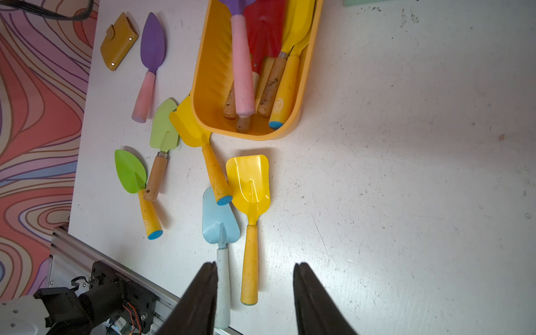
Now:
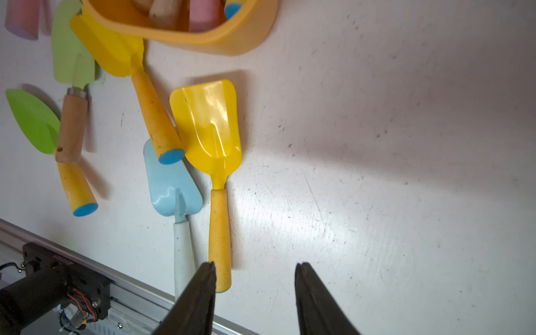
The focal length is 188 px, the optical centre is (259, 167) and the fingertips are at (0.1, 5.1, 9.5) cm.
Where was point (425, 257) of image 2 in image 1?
[405, 285]
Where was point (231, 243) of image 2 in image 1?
[259, 268]
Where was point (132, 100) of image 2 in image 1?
[198, 161]
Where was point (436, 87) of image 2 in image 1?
[395, 166]
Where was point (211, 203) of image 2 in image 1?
[246, 235]
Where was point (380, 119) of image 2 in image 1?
[361, 183]
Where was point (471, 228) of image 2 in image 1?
[434, 264]
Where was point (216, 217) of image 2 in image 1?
[250, 245]
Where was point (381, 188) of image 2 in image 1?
[367, 230]
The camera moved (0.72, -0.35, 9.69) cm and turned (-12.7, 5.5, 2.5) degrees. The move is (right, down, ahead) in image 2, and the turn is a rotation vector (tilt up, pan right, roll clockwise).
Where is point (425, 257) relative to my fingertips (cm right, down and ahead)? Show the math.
Match in image 1: (405, 285)
Lens distortion: small
With the camera's turn undone = (405, 285) rotated by (12.7, -5.5, -2.5) degrees = (369, 223)
Disparity in x = 369 - 425 = -56 px
Pixels from centre = 369 - 259 = 110 px
Depth = (focal length * move right - pixels from centre * move ahead) / disparity = (188 * 0.72 - 110 * 9.69) / (-56) = (135.36 - 1065.9) / (-56) = -930.54 / (-56) = 16.6 cm
Right of the camera ≈ 14.7 cm
Down from the camera ≈ 7.5 cm
From the fingertips = (right, down, depth) - fingertips = (14.7, 7.5, 16.6) - (0.1, 5.1, 9.5) = (14.6, 2.4, 7.1) cm
Would closing now pinch that exact spot? no
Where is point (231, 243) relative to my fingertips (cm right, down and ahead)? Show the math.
Match in image 1: (259, 268)
Lens distortion: small, but non-square pixels can throw off triangulation
Depth by eye ≈ 22.4 cm
Right of the camera ≈ -3.3 cm
Down from the camera ≈ 8.4 cm
From the fingertips = (right, down, depth) - fingertips = (-3.3, 8.4, 22.4) - (0.1, 5.1, 9.5) = (-3.4, 3.3, 12.9) cm
Would closing now pinch that exact spot? no
